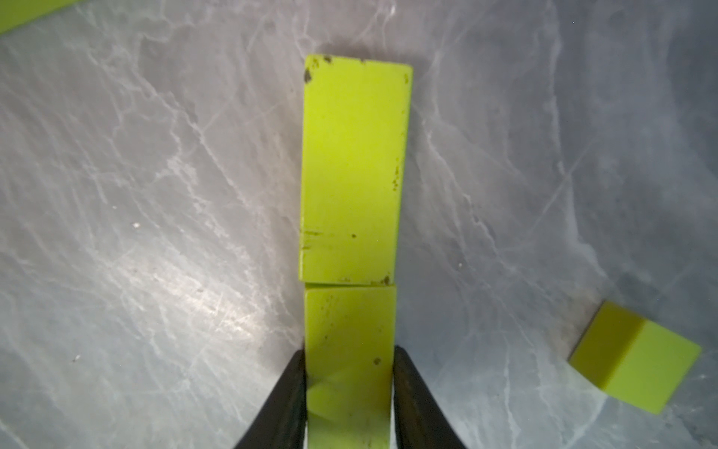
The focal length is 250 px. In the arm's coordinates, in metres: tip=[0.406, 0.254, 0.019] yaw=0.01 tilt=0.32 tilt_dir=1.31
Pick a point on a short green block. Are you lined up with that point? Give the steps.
Short green block: at (350, 318)
Where the gripper would land: (352, 363)
Offset right in the picture ≈ -0.002 m
Offset up in the picture ≈ 0.023 m
Picture right, in the arm's axes = (cos(yaw), sin(yaw)) = (cos(0.01), sin(0.01)) = (1.000, 0.010)
Picture up, in the arm's axes = (-sin(yaw), cos(yaw)) = (-0.010, 1.000)
Move = offset right * picture right + offset up * picture up = -0.002 * (1.000, 0.010) + 0.023 * (-0.010, 1.000) = (-0.002, 0.023) m
New position = tip + move = (0.406, 0.254) + (-0.002, 0.023) = (0.404, 0.277) m
Length of the move = sqrt((-0.002)^2 + 0.023^2) = 0.023 m
Lined up (within 0.02 m)? 0.023 >= 0.02, so no
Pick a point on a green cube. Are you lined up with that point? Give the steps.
Green cube: at (637, 357)
Where the gripper would land: (352, 363)
Offset right in the picture ≈ 0.105 m
Offset up in the picture ≈ 0.004 m
Picture right, in the arm's axes = (cos(yaw), sin(yaw)) = (cos(0.01), sin(0.01)) = (1.000, 0.010)
Picture up, in the arm's axes = (-sin(yaw), cos(yaw)) = (-0.010, 1.000)
Move = offset right * picture right + offset up * picture up = 0.105 * (1.000, 0.010) + 0.004 * (-0.010, 1.000) = (0.105, 0.005) m
New position = tip + move = (0.406, 0.254) + (0.105, 0.005) = (0.511, 0.259) m
Length of the move = sqrt(0.105^2 + 0.005^2) = 0.105 m
Lined up (within 0.02 m)? 0.105 >= 0.02, so no
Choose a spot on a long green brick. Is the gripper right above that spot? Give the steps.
Long green brick: at (352, 167)
Where the gripper would land: (352, 363)
Offset right in the picture ≈ -0.002 m
Offset up in the picture ≈ 0.067 m
Picture right, in the arm's axes = (cos(yaw), sin(yaw)) = (cos(0.01), sin(0.01)) = (1.000, 0.010)
Picture up, in the arm's axes = (-sin(yaw), cos(yaw)) = (-0.010, 1.000)
Move = offset right * picture right + offset up * picture up = -0.002 * (1.000, 0.010) + 0.067 * (-0.010, 1.000) = (-0.003, 0.067) m
New position = tip + move = (0.406, 0.254) + (-0.003, 0.067) = (0.403, 0.321) m
Length of the move = sqrt((-0.003)^2 + 0.067^2) = 0.067 m
Lined up (within 0.02 m)? 0.067 >= 0.02, so no
